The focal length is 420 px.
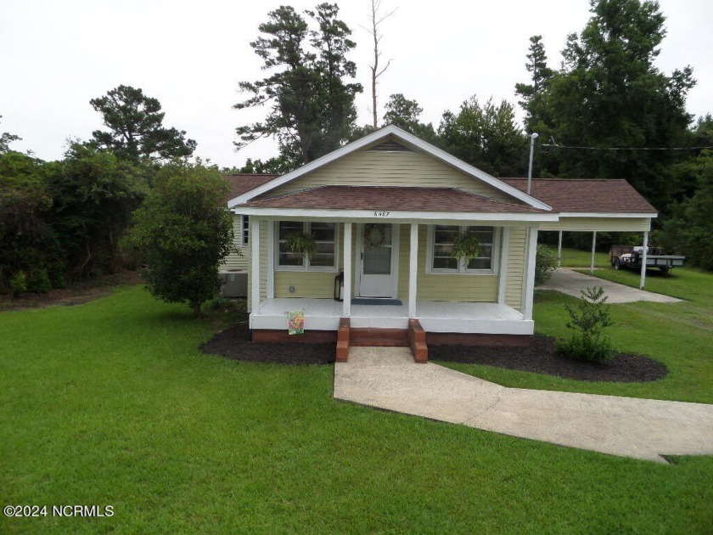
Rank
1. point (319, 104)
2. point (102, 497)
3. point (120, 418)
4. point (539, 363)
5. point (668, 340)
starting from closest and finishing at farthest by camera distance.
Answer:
point (102, 497) < point (120, 418) < point (539, 363) < point (668, 340) < point (319, 104)

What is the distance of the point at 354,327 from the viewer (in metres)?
8.00

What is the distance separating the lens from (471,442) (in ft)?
14.8

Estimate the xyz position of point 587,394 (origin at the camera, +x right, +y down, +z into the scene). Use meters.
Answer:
(3.27, 1.79, 5.95)

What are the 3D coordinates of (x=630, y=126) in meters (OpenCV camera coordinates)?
(19.30, -9.90, 29.69)

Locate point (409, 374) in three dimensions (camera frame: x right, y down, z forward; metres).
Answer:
(0.82, 1.66, 6.53)

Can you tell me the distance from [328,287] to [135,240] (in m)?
4.21

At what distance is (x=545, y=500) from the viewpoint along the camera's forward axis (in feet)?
11.7

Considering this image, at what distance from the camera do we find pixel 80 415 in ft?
16.2

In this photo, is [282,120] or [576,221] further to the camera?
[282,120]

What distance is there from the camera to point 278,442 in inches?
175

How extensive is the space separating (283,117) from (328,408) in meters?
27.0

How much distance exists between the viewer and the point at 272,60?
29578 millimetres

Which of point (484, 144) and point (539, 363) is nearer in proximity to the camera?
point (539, 363)

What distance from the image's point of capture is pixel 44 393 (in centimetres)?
556

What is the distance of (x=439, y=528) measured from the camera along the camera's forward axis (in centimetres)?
324

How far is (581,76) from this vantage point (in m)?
30.9

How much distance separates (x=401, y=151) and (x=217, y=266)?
4.87 meters

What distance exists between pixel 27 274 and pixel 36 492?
36.6ft

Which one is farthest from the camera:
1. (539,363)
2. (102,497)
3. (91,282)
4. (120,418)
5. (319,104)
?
(319,104)

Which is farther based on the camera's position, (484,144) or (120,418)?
(484,144)

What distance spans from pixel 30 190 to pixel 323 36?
23973mm

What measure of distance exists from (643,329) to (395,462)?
8.42 meters
